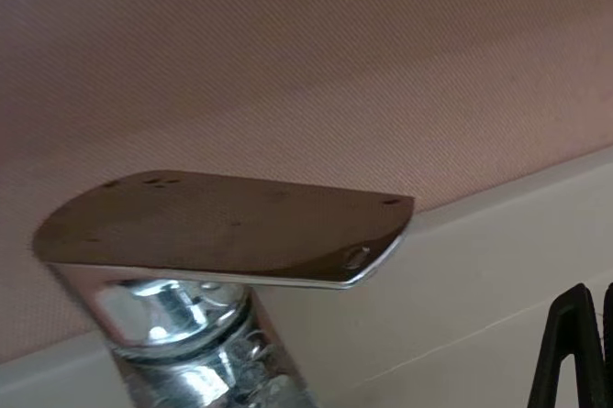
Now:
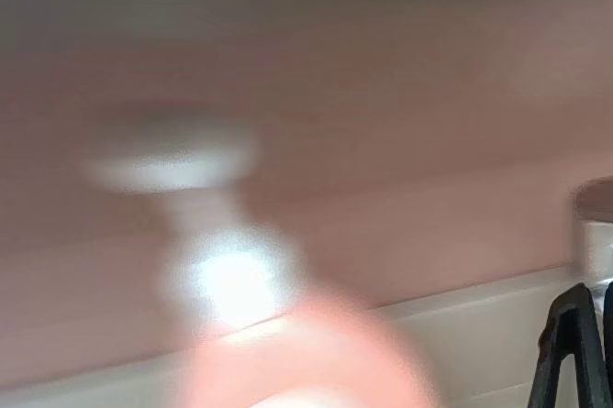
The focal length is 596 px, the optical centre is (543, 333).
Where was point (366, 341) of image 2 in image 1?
out of view
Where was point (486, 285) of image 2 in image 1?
[87, 339]
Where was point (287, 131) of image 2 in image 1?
out of view
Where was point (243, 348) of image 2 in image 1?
out of view
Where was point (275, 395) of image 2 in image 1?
out of view
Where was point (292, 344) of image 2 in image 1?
out of view
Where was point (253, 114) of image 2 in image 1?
out of view
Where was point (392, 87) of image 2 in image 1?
out of view
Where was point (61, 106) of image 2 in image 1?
out of view
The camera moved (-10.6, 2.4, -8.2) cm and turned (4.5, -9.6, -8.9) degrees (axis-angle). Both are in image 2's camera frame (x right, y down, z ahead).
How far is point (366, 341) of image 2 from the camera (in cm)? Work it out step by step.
Match in image 1: out of view, so can't triangulate
Depth ≈ 24.8 cm
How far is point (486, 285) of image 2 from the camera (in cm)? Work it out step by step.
Match in image 1: (87, 339)
Lens distortion: too large to triangulate
Depth ≈ 34.1 cm
